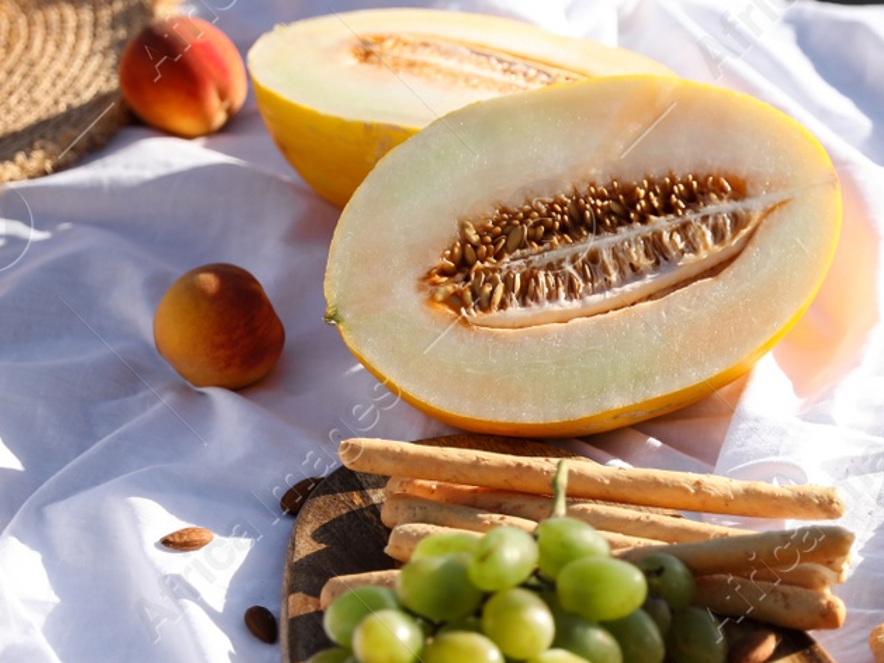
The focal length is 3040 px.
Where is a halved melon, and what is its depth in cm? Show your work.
Location: (581, 252)
Endpoints: (329, 309), (841, 197)
Size in pixels = sqrt((841 - 329)^2 + (309 - 197)^2) = 524 px
Actual size ≈ 21.2 cm
Depth = focal length * actual size / size in pixels = 3040 * 21.2 / 524 = 123.0 cm
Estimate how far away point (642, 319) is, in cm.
120.5
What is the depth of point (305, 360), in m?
1.294
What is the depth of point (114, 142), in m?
1.424
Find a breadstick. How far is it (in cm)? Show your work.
Location: (593, 481)
Endpoints: (338, 454), (841, 507)
Size in pixels = sqrt((841 - 338)^2 + (507 - 454)^2) = 506 px
Actual size ≈ 19.0 cm
Depth = focal length * actual size / size in pixels = 3040 * 19.0 / 506 = 114.2 cm
